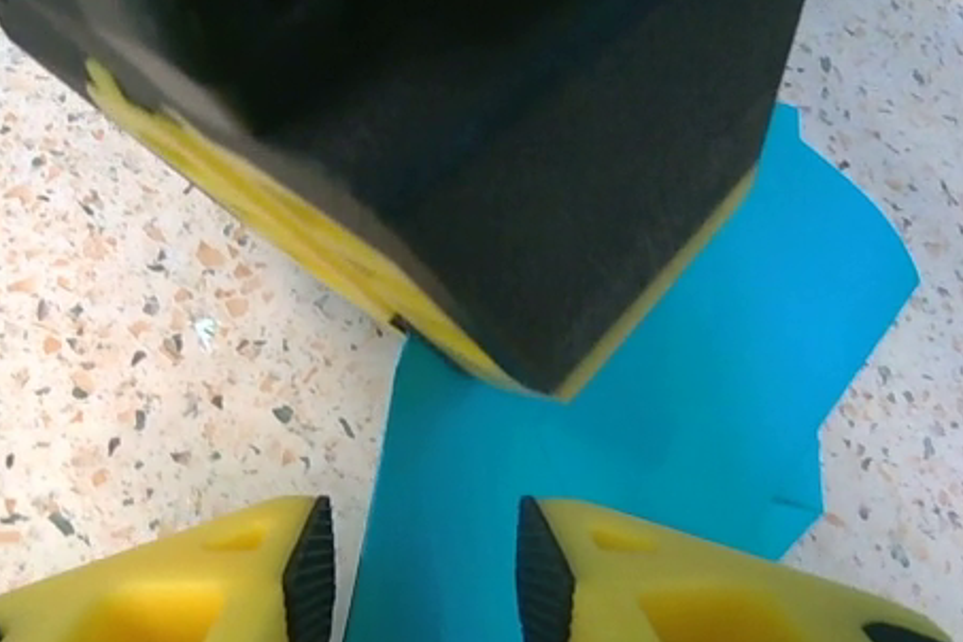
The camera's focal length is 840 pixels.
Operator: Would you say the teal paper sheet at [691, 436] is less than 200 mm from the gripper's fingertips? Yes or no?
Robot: Yes.
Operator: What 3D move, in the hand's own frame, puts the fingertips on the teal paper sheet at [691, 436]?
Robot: 46 mm right, then 23 mm down, then 44 mm forward.
